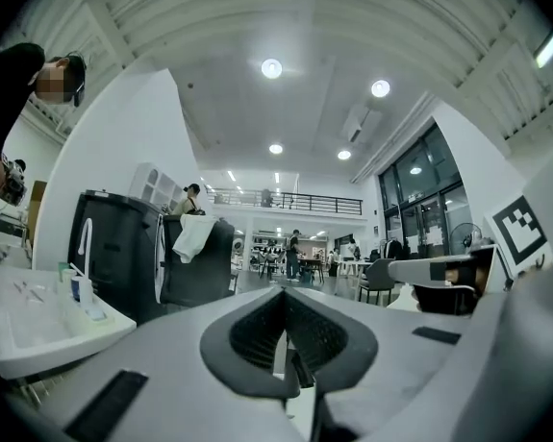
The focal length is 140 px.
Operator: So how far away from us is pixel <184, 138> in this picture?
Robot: 2.61m
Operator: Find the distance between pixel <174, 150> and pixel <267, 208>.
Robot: 4.25m
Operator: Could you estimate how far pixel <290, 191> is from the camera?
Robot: 6.93m
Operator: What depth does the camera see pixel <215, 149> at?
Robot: 6.01m
